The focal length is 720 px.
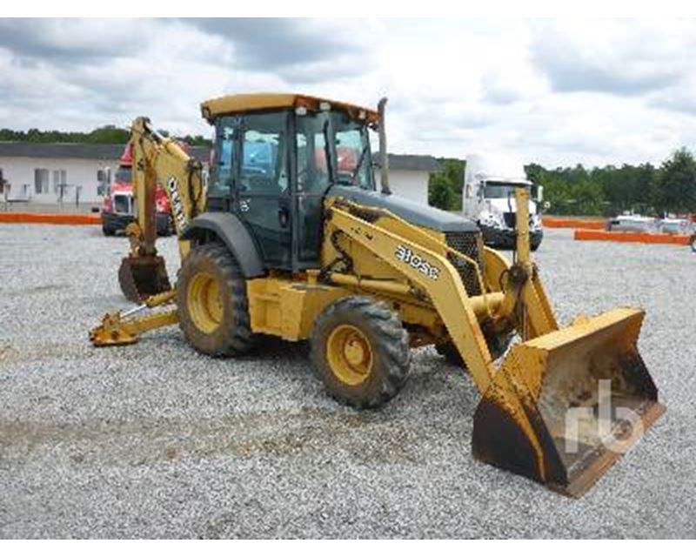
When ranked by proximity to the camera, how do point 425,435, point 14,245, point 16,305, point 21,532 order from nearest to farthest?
point 21,532 → point 425,435 → point 16,305 → point 14,245

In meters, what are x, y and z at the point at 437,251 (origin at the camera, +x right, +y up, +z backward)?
(0.74, 0.23, -5.98)

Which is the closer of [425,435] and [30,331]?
[425,435]

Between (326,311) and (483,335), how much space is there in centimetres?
127

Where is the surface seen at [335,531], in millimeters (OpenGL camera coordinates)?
(-68, -1370, -3891)

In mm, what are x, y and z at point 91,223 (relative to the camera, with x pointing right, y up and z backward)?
(-8799, 1897, -24656)

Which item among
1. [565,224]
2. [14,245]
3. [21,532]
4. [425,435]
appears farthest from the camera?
[565,224]

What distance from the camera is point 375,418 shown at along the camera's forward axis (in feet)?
18.4

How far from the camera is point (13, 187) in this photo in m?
44.2

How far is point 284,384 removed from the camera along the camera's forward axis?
642 centimetres

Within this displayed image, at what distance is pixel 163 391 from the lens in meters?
6.10

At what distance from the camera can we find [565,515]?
4.12m

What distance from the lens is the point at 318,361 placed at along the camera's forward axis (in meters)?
5.88

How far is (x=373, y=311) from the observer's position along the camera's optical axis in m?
5.52

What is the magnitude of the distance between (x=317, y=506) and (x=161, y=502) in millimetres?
895

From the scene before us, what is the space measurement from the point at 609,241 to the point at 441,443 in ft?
76.4

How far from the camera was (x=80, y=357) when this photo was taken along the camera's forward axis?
23.3ft

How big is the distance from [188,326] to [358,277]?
2.01 meters

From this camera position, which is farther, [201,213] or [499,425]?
[201,213]

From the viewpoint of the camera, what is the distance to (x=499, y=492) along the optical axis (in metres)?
4.41

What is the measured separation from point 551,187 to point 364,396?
67.6 meters

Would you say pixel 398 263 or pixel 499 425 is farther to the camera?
pixel 398 263

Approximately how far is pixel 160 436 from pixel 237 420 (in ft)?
2.05
